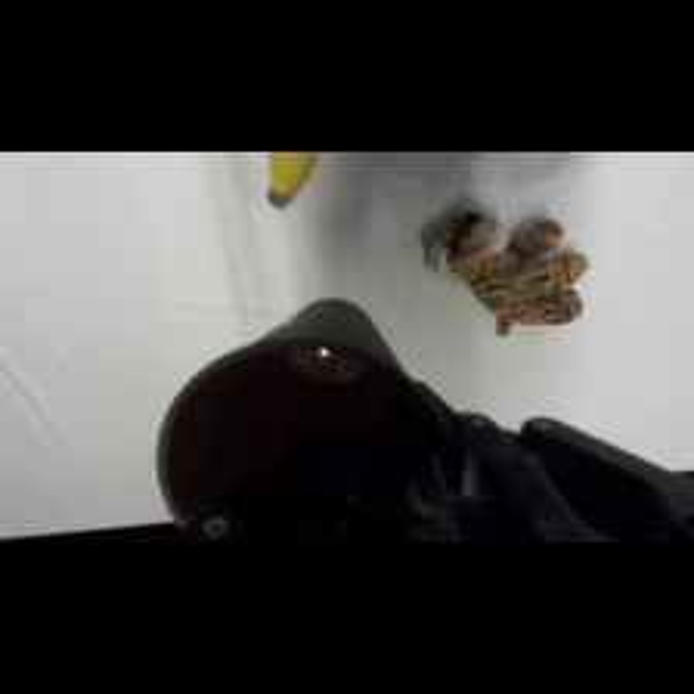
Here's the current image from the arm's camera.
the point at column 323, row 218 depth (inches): 14.3
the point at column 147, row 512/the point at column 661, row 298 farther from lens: point at column 147, row 512
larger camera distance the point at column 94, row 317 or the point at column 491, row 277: point at column 94, row 317
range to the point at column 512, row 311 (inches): 13.4
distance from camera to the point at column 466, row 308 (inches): 15.4
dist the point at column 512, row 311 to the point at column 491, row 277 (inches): 1.5
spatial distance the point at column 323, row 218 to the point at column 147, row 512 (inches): 18.1
